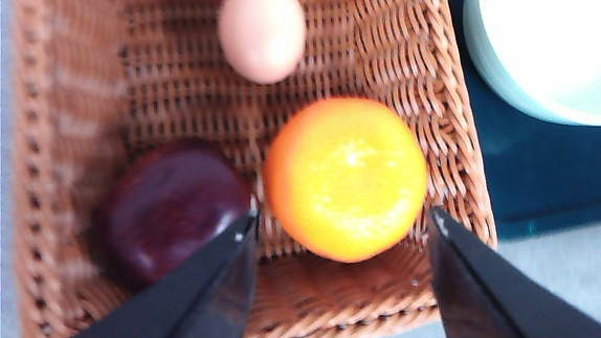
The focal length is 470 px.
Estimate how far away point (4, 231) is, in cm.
22.4
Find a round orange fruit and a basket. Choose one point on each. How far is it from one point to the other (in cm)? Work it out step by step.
Round orange fruit: pixel (346, 172), depth ≈ 20.8 cm
Basket: pixel (121, 72), depth ≈ 24.3 cm
Difference across the image ≈ 12.3 cm
Depth difference = 24.3 − 20.8 = 3.5 cm
Distance = √(difference across the image² + depth difference²) = √(12.3² + 3.5²) = 12.8 cm
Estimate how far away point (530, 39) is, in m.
0.34
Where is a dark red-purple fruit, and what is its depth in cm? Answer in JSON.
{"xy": [180, 195], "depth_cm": 18.6}
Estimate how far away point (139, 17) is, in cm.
25.6
